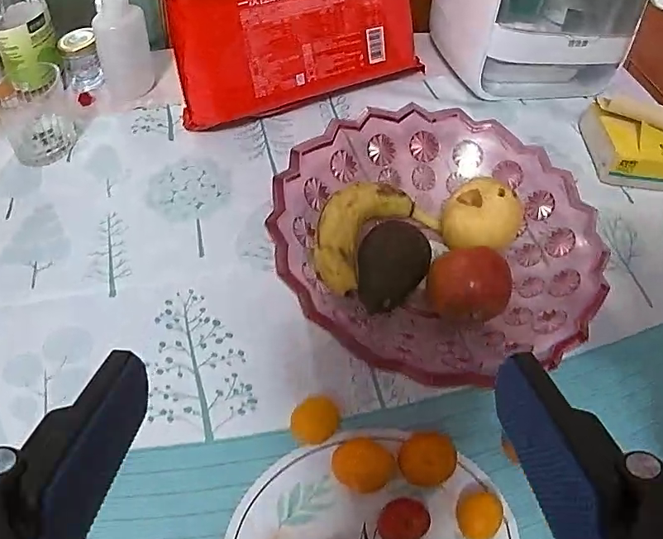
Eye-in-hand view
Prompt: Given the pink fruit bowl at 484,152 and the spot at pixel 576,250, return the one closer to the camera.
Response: spot at pixel 576,250

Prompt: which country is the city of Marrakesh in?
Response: Morocco

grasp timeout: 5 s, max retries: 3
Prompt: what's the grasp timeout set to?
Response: The grasp timeout is set to 5 s.

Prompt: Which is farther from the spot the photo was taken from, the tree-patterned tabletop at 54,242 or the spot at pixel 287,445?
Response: tree-patterned tabletop at 54,242

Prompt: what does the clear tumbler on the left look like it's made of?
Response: Clear glass or plastic

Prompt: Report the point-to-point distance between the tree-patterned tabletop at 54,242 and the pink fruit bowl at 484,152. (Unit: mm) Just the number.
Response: 416

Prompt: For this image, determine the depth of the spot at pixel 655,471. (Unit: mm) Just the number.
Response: 71

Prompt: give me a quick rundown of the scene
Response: A table with a tree-print cover holds a scalloped bowl of fruit and, nearer the camera, a plate with small orange and red fruits. A red package, a bottle and a glass sit toward the back. Two dark gripper fingers reach in from the left and right edges.

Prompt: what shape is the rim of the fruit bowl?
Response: Round with a scalloped, zigzag edge

